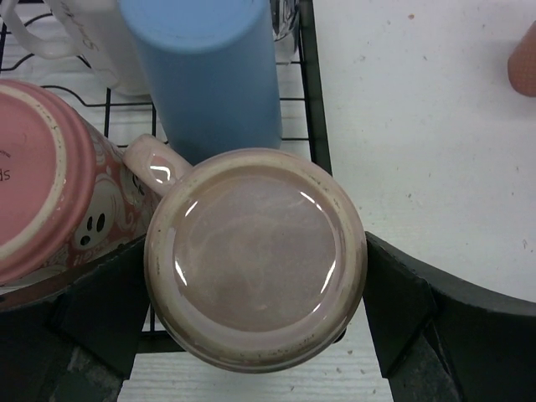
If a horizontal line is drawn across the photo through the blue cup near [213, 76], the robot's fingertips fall below it.
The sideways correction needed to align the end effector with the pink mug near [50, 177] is 7.3 cm left.
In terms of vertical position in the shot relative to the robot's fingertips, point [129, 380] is further down.
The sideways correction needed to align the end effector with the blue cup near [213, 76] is 1.6 cm left.
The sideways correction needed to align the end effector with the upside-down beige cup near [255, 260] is 0.2 cm right.
